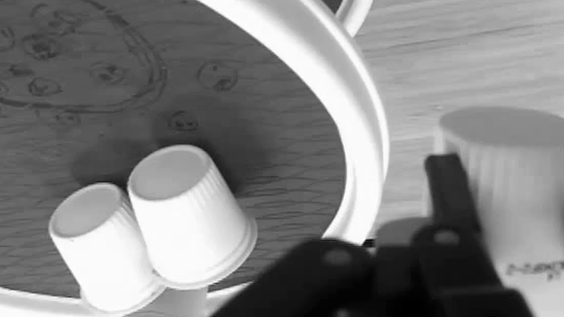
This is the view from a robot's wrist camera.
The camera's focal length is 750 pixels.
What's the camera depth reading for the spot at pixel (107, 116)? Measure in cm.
The spot at pixel (107, 116) has a depth from the camera of 32.3 centimeters.
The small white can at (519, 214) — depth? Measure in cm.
The distance between the lens and the small white can at (519, 214) is 15.1 centimeters.
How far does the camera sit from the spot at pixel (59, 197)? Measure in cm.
The range from the camera to the spot at pixel (59, 197) is 37.3 centimeters.
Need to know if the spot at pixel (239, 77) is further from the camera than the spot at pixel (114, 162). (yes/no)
no
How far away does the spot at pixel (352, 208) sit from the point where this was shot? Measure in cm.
By my estimate, the spot at pixel (352, 208) is 34.7 centimeters from the camera.
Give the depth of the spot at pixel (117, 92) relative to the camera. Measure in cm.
The spot at pixel (117, 92) has a depth from the camera of 30.8 centimeters.
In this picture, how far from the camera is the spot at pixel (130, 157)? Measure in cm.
From the viewpoint of this photo, the spot at pixel (130, 157) is 34.5 centimeters away.
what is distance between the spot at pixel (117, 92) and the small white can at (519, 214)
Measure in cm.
The actual distance between the spot at pixel (117, 92) and the small white can at (519, 214) is close to 19.6 centimeters.
